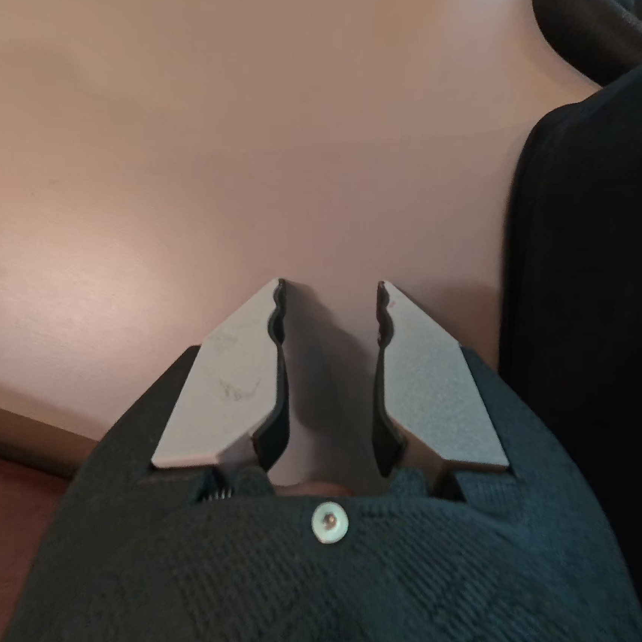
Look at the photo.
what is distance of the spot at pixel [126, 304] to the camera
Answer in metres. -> 0.15 metres
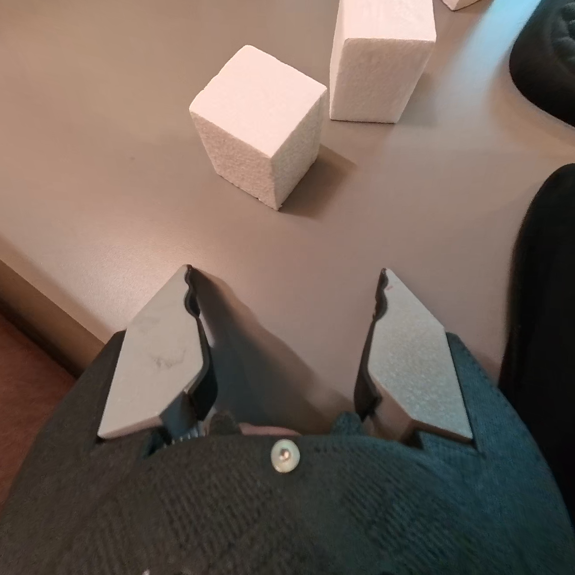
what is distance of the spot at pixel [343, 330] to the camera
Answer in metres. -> 0.14 metres
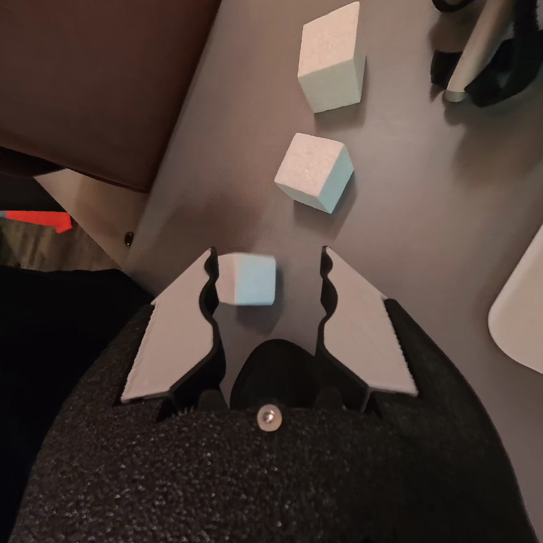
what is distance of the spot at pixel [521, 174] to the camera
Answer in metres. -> 0.17 metres
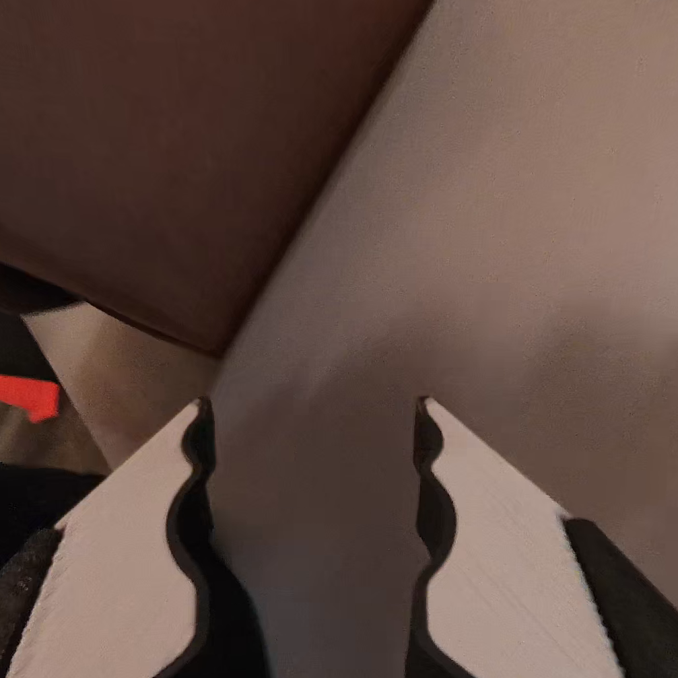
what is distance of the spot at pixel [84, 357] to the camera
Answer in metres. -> 0.73 metres
